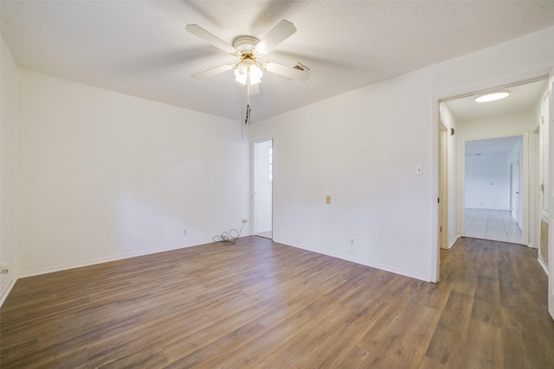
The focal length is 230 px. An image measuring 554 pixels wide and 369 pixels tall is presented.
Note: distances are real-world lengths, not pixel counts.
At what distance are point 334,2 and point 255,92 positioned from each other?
134 centimetres

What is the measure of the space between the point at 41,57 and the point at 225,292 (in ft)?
10.6

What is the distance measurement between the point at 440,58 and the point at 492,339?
8.67 feet

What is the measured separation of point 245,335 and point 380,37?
2.80m

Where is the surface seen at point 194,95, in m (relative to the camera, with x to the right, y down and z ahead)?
(-1.28, -1.38, 3.51)

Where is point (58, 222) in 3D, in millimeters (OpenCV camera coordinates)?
(-2861, 499, 2965)

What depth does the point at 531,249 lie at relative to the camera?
387 centimetres

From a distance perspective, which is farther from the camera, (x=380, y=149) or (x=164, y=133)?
(x=164, y=133)

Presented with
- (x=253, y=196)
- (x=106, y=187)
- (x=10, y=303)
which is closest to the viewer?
(x=10, y=303)

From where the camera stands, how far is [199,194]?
4352mm

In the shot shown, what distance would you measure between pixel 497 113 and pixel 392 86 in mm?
2974

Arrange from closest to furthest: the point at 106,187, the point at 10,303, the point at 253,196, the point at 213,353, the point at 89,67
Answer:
the point at 213,353 < the point at 10,303 < the point at 89,67 < the point at 106,187 < the point at 253,196

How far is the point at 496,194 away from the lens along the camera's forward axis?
9891mm

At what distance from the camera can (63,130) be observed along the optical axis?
301cm

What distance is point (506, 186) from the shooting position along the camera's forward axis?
9.63m

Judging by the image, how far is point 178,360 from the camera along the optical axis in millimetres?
1455

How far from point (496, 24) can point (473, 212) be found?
946 cm

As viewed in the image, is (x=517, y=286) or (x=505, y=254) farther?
(x=505, y=254)

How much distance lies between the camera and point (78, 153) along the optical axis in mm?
3111

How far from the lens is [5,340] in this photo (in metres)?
1.61

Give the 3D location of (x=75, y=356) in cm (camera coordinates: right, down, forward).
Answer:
(-132, 113, 149)

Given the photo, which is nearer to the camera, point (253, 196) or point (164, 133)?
point (164, 133)

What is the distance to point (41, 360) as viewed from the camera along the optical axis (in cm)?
145
